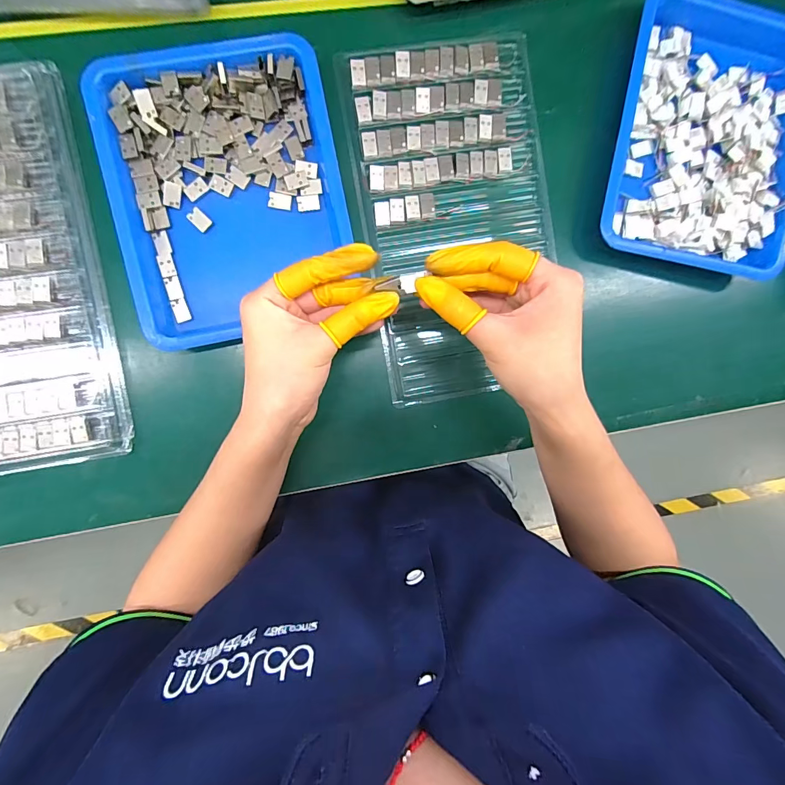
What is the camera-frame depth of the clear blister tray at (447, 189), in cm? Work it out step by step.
Edge pixels: (433, 42), (487, 392)
Physical size across the view ≈ 30.5 cm
Apparent size = √((487 − 433)² + (392 − 42)²) = 354 px
Focal length ≈ 410 px
Distance from the camera = focal length × physical size / apparent size = 410 × 30.5 / 354 = 35.3 cm
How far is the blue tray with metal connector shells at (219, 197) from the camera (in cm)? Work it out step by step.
Edge pixels: (163, 49), (227, 343)
Physical size across the view ≈ 23.6 cm
Apparent size = √((227 − 163)² + (343 − 49)²) = 301 px
Distance from the camera = focal length × physical size / apparent size = 410 × 23.6 / 301 = 32.1 cm
